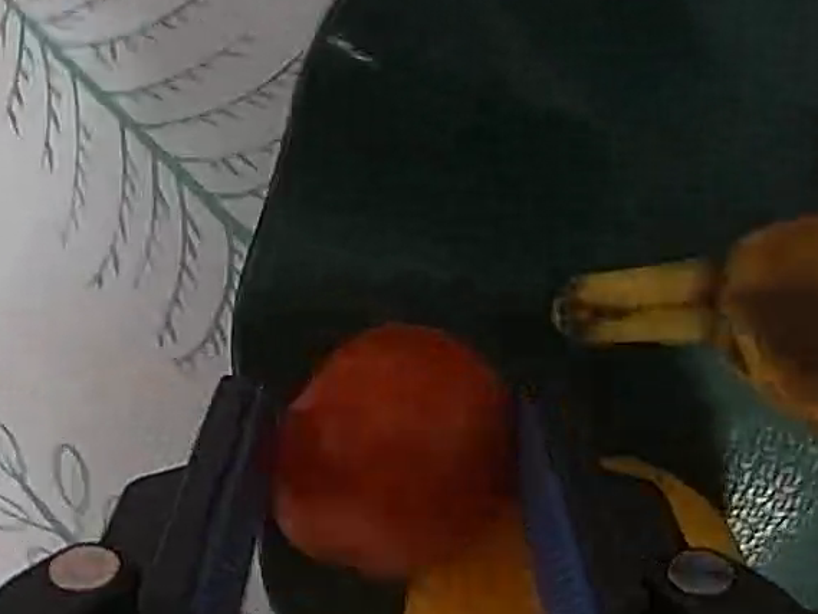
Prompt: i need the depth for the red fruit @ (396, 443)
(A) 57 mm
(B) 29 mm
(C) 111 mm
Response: C

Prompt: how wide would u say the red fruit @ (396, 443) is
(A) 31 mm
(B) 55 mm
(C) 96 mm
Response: A

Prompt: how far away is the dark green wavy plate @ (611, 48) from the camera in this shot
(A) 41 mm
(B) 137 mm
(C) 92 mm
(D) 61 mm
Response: B

